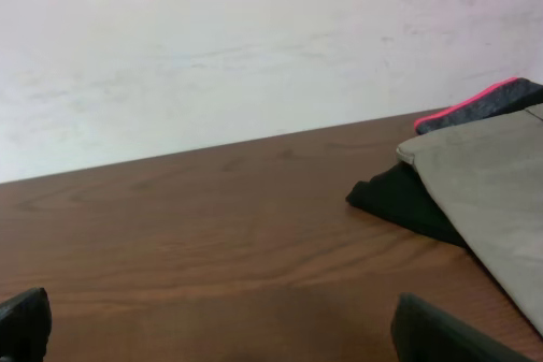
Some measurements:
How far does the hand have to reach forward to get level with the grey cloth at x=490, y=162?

Around 28.7 centimetres to go.

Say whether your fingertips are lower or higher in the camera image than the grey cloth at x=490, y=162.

In the camera image, the fingertips appear lower than the grey cloth at x=490, y=162.

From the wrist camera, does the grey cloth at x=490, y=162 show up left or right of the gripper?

For the grey cloth at x=490, y=162, it's right.

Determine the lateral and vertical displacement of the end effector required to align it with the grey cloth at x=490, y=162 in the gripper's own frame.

Move the gripper 29.2 centimetres right and 5.6 centimetres down.

